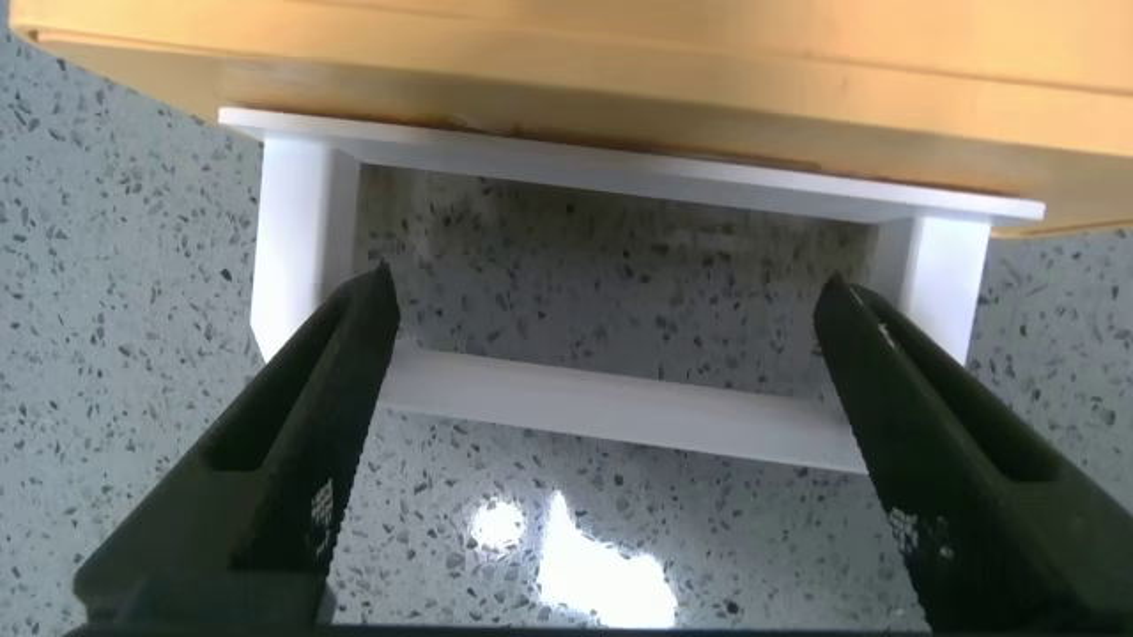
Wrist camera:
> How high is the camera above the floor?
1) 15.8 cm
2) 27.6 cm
1)
